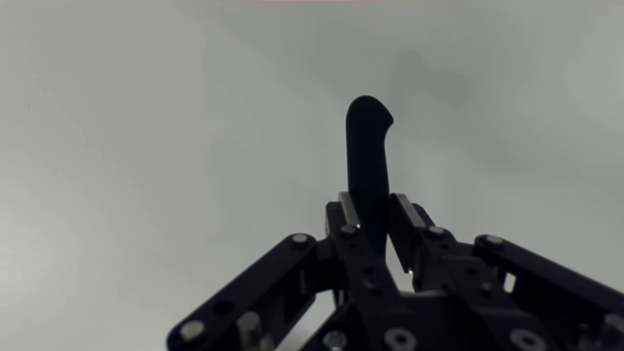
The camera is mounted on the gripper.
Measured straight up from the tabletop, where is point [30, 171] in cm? 0.0 centimeters
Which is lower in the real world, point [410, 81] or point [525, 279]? point [410, 81]
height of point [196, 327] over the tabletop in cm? 15.6 centimeters
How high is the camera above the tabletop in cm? 23.6 centimeters
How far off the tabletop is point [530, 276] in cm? 12.9 centimeters
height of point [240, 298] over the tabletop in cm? 14.4 centimeters
